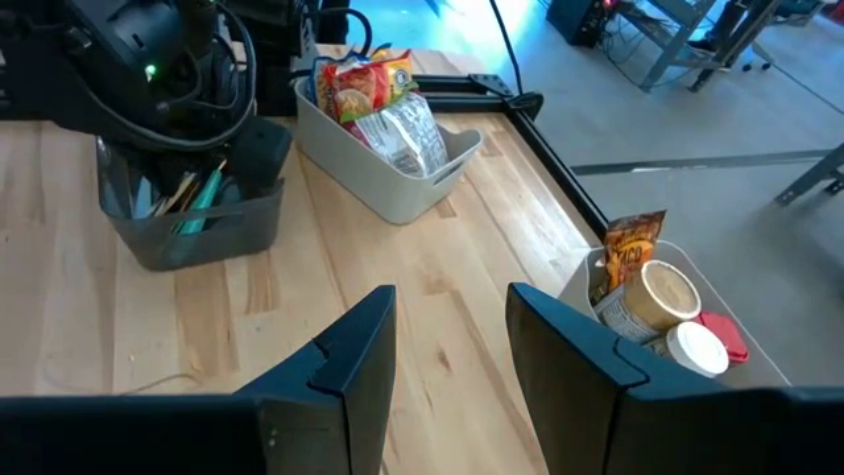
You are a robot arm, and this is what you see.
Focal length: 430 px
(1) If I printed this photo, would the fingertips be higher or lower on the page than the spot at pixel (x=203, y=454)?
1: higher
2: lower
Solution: 1
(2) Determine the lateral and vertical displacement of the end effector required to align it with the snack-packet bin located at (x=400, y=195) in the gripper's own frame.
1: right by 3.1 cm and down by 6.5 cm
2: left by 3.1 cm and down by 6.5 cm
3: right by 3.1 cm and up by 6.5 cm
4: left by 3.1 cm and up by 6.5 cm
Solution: 2
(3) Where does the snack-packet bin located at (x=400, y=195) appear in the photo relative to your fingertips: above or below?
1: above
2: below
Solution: 1
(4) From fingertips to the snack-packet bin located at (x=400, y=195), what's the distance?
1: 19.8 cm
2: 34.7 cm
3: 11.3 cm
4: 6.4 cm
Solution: 2
